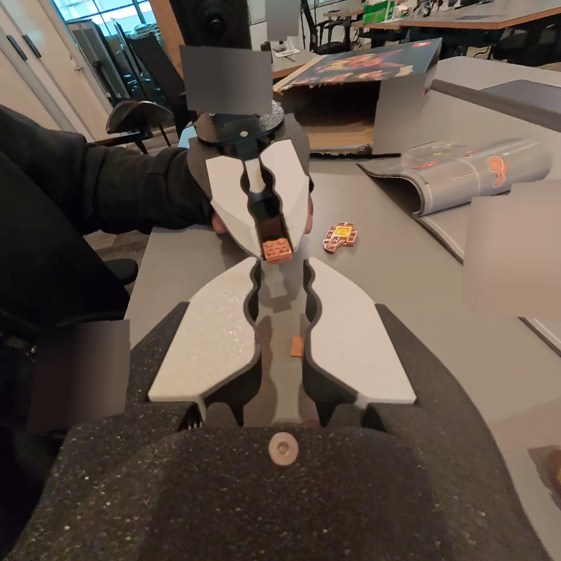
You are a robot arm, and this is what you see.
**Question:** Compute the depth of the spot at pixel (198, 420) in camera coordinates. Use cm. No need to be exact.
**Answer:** It's about 7 centimetres away.

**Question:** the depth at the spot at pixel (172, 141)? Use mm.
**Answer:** It's about 3036 millimetres away.

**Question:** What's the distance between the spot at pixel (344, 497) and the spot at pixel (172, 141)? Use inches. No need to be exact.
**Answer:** It comes to 146 inches.

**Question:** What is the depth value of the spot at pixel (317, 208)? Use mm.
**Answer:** About 307 millimetres.

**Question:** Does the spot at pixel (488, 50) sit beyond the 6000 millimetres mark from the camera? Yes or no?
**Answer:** no

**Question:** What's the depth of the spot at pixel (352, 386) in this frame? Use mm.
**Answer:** 65 millimetres or so.

